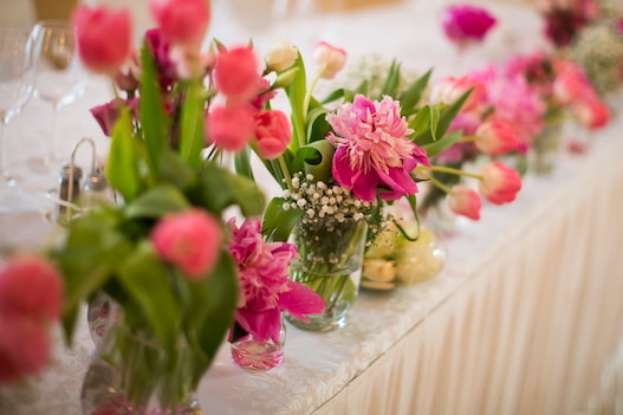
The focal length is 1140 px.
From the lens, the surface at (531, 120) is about 1.838 metres away.
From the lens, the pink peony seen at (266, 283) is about 1.119 metres away.
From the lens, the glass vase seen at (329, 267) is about 1.266 metres away.
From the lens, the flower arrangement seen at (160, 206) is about 0.951 metres away.
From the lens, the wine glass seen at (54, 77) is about 1.559 metres away.
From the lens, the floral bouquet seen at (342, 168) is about 1.173 metres away.
